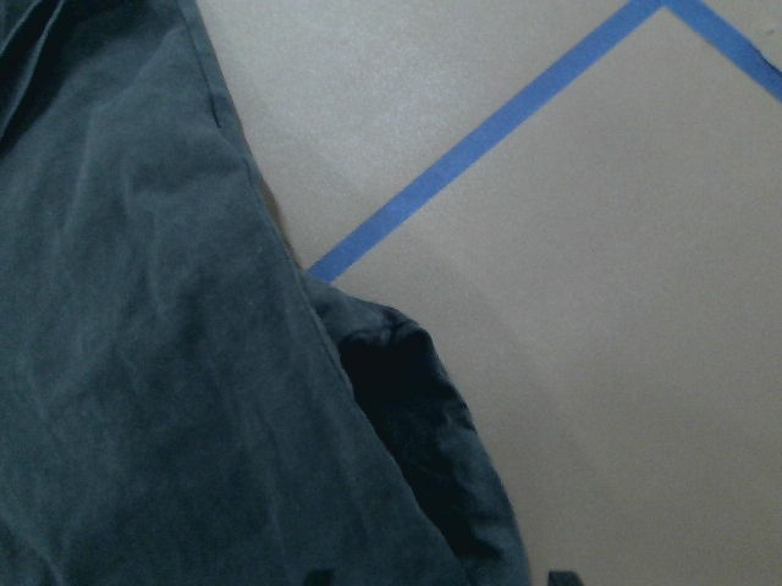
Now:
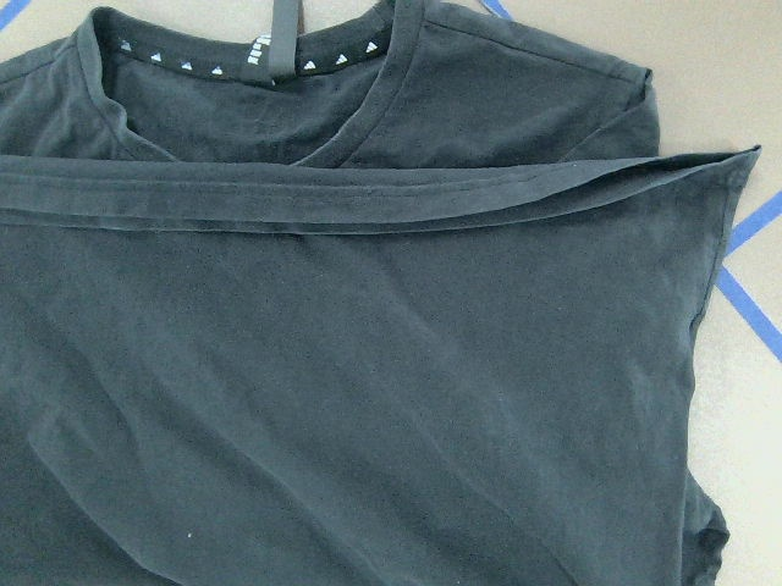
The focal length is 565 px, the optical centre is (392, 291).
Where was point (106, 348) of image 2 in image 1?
out of view
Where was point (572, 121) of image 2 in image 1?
out of view
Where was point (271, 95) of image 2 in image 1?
out of view
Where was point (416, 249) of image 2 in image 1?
out of view
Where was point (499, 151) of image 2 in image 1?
out of view
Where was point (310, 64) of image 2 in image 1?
out of view
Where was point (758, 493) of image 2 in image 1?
out of view
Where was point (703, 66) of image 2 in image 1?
out of view
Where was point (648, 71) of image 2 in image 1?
out of view
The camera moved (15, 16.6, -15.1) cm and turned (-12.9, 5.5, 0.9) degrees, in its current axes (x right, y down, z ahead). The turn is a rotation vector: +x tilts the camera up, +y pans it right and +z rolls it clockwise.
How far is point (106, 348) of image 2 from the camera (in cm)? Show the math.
Same point in image 1: out of view, so can't triangulate
Depth by eye ≈ 34.8 cm
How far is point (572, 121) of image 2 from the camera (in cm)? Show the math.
Same point in image 1: out of view, so can't triangulate
Depth by eye ≈ 32.4 cm
